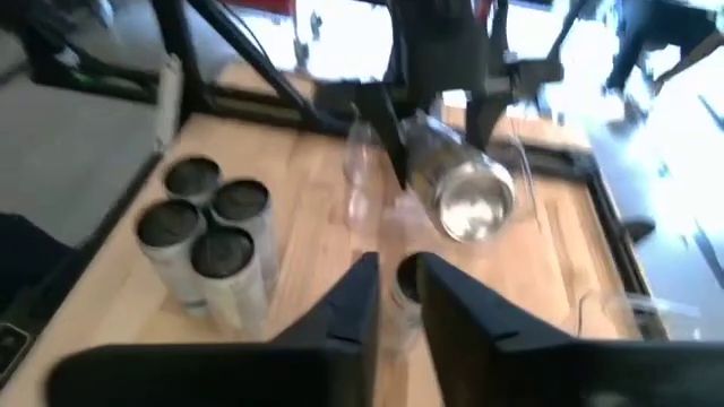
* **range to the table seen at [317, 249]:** 0.51 metres.
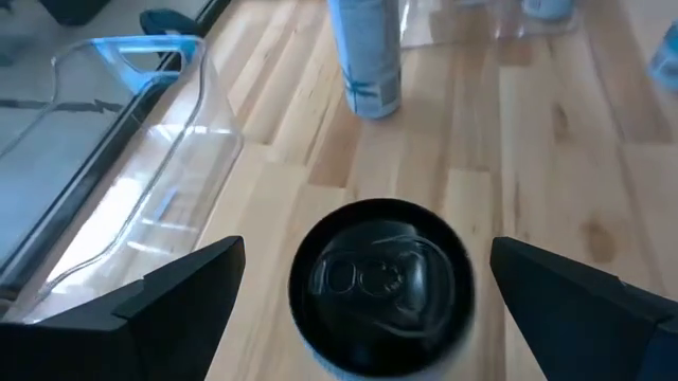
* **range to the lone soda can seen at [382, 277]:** 0.10 metres.
